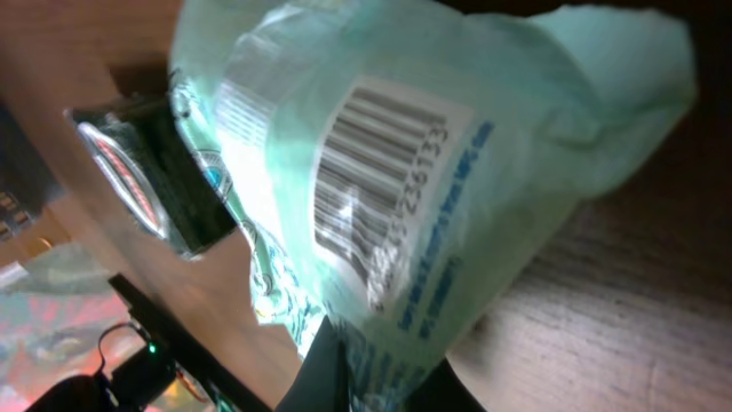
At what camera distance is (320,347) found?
74 mm

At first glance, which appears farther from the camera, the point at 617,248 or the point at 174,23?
the point at 174,23

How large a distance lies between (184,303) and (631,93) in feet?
1.311

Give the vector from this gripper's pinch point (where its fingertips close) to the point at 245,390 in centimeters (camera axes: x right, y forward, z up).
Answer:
(-13.3, 32.3, -17.6)

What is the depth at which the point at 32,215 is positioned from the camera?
461mm

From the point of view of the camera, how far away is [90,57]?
0.172 m

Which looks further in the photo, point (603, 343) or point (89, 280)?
point (89, 280)

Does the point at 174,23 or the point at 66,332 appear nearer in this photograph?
the point at 174,23

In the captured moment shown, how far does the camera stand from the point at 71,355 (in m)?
0.940

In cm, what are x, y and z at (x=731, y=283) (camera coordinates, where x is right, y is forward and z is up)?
(5.6, 5.6, -1.2)

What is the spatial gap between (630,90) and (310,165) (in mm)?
51

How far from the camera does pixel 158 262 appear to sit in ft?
1.103

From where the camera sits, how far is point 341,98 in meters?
0.066

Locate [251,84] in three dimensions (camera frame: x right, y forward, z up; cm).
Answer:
(-2.4, 8.0, 2.6)

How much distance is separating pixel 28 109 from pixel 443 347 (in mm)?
435

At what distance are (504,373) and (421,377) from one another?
0.177ft

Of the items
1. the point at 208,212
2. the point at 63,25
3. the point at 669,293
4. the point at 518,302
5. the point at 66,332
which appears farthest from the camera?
the point at 66,332

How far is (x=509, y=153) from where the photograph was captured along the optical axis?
2.12 inches

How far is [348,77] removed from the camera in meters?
0.067

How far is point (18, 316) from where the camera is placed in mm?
831

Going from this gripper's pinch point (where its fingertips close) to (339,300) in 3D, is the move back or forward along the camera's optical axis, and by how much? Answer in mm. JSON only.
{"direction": "back", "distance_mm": 23}

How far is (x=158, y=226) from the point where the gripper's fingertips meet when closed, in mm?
108

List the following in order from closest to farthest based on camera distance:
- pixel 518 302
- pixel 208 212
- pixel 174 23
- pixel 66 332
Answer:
1. pixel 518 302
2. pixel 174 23
3. pixel 208 212
4. pixel 66 332

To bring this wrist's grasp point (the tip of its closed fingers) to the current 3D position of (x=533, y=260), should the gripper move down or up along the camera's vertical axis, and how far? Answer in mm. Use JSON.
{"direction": "up", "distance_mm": 23}

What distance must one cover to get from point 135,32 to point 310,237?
11.4 cm

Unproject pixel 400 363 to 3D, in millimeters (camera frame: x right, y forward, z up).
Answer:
(7, 66, -28)
